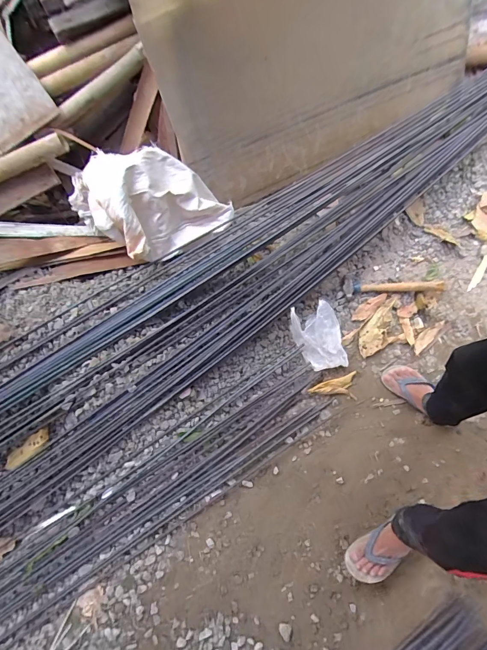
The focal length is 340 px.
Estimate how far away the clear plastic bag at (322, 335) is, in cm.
119.4
